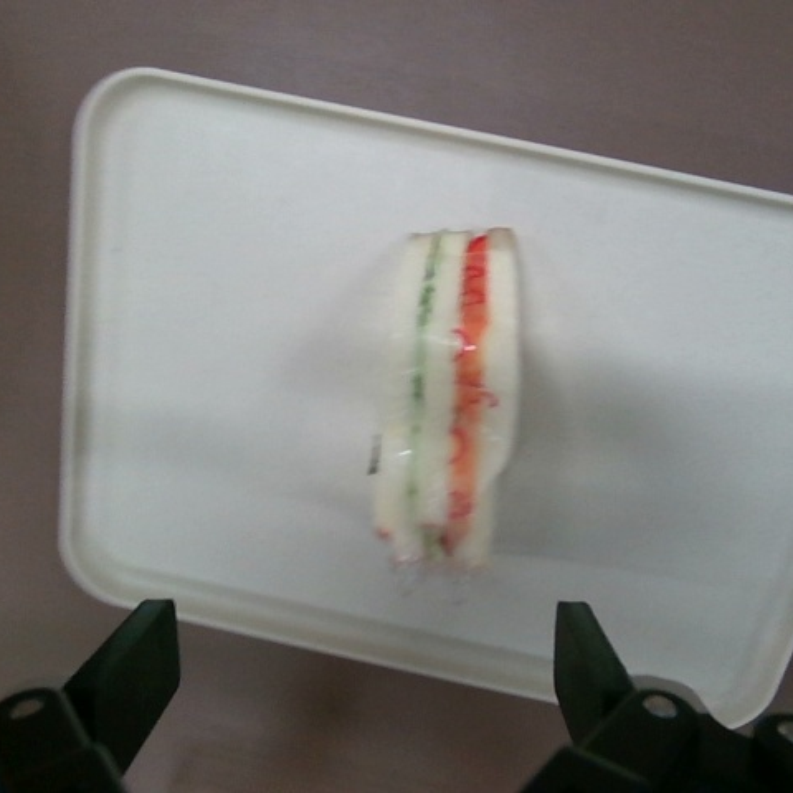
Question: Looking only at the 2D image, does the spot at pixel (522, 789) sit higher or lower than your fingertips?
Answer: Lower.

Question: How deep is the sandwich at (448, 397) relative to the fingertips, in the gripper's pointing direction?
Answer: 3.3 inches.

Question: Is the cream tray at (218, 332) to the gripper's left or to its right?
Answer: Left.

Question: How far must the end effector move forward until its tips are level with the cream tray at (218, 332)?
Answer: 6.2 inches.

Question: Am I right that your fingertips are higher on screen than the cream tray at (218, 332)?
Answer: No.

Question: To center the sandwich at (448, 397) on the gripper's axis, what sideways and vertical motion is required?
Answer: Right by 0.9 inches, up by 1.6 inches.

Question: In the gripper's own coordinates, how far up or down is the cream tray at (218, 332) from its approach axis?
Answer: Up by 2.4 inches.

